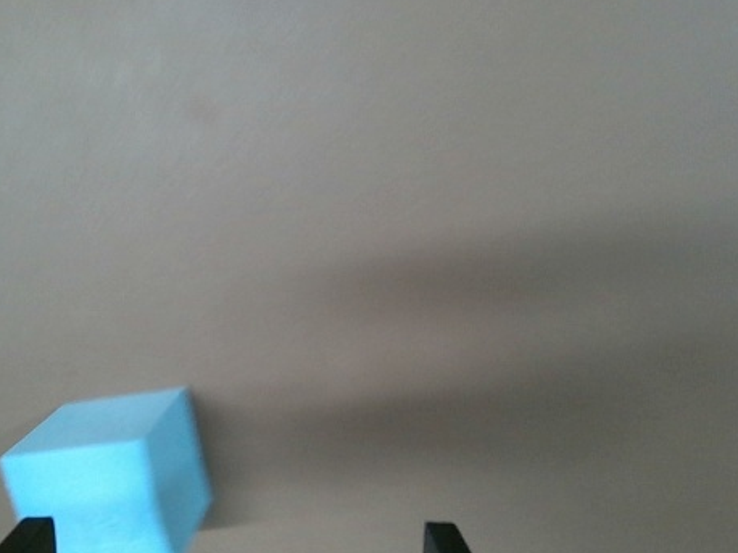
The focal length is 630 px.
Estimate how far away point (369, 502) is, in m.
0.304
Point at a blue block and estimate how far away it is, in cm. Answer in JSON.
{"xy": [108, 486], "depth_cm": 24.5}
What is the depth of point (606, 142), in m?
0.258
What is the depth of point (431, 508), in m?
0.301
